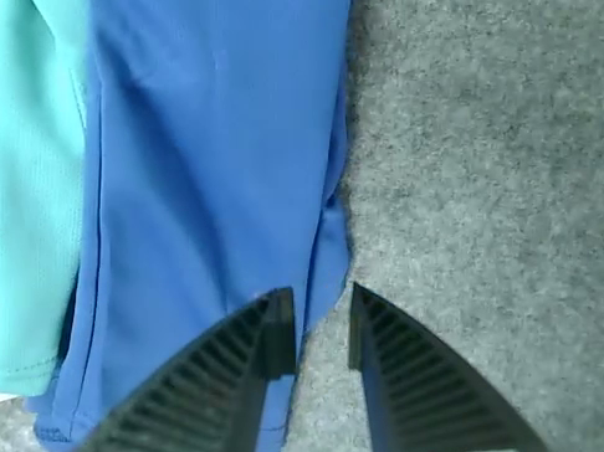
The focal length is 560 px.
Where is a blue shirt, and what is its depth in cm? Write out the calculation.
Location: (216, 134)
Endpoints: (85, 177), (337, 185)
Size in the image = sqrt((337 - 85)^2 + (185 - 177)^2) = 252 px
Actual size: about 8.9 cm
Depth = focal length * actual size / size in the image = 560 * 8.9 / 252 = 19.8 cm
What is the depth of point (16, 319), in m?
0.188
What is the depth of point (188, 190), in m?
0.189
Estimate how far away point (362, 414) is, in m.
0.251
